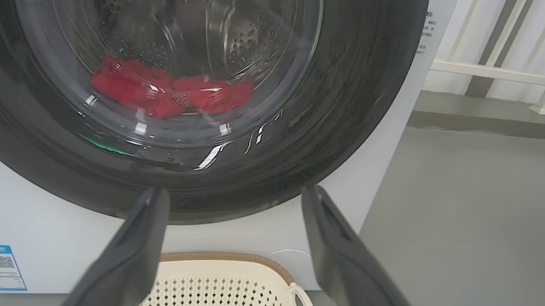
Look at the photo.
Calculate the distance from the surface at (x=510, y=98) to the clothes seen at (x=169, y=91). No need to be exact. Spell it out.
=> Sixty-seven inches
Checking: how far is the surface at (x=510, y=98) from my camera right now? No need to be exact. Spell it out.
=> Sixty-four inches
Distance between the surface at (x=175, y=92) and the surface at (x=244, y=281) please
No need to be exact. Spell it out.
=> Twelve inches
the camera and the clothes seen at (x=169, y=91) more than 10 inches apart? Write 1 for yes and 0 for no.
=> 1
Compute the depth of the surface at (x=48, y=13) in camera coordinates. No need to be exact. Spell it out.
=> Thirteen inches
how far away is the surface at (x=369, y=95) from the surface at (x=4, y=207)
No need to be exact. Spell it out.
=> Nineteen inches
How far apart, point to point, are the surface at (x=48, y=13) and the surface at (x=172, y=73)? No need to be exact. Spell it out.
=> Six inches
